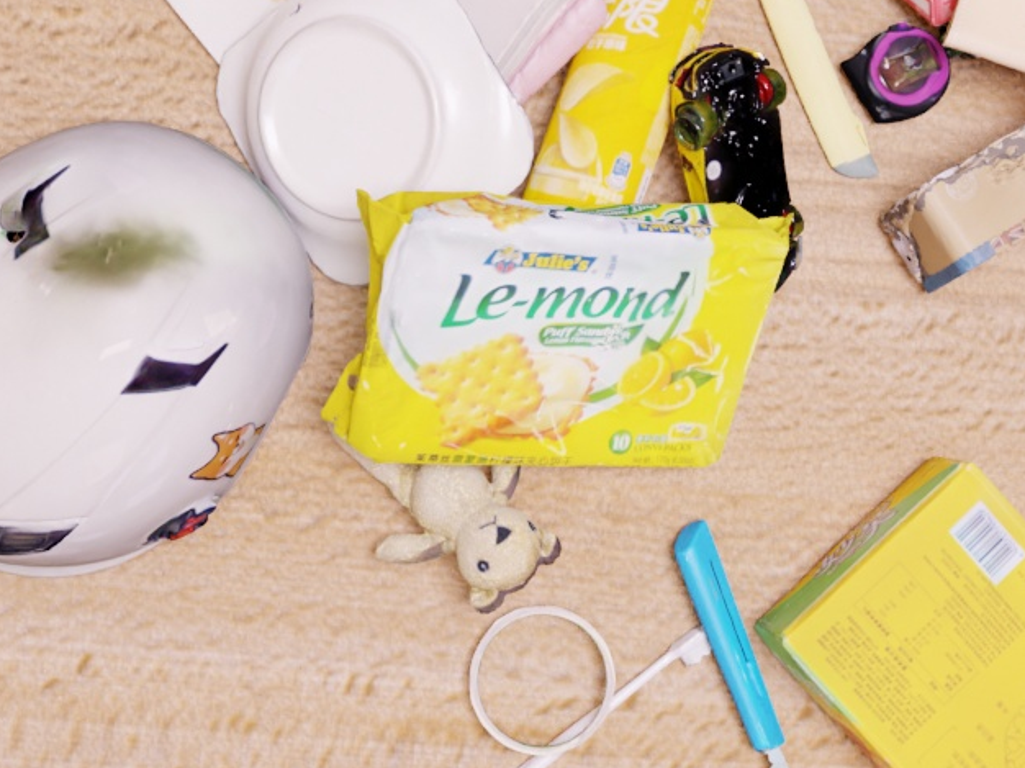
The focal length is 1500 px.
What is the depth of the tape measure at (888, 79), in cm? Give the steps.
Edge pixels: (859, 101), (941, 46)
Actual size ≈ 6.1 cm
Size in the image = √((941 - 859)² + (101 - 46)²) = 99 px
Distance from the camera = focal length · actual size / size in the image = 1500 · 6.1 / 99 = 92.4 cm
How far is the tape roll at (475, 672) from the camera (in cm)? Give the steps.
Edge pixels: (466, 682), (618, 682)
Actual size ≈ 8.9 cm
Size in the image = 618 - 466 = 152 px
Distance from the camera = focal length · actual size / size in the image = 1500 · 8.9 / 152 = 87.8 cm
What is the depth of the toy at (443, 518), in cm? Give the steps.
Edge pixels: (345, 446), (560, 550)
Actual size ≈ 13.8 cm
Size in the image = √((560 - 345)² + (550 - 446)²) = 239 px
Distance from the camera = focal length · actual size / size in the image = 1500 · 13.8 / 239 = 86.6 cm
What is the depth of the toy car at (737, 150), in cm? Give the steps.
Edge pixels: (750, 51), (778, 286)
Actual size ≈ 13.9 cm
Size in the image = √((778 - 750)² + (286 - 51)²) = 237 px
Distance from the camera = focal length · actual size / size in the image = 1500 · 13.9 / 237 = 88.0 cm
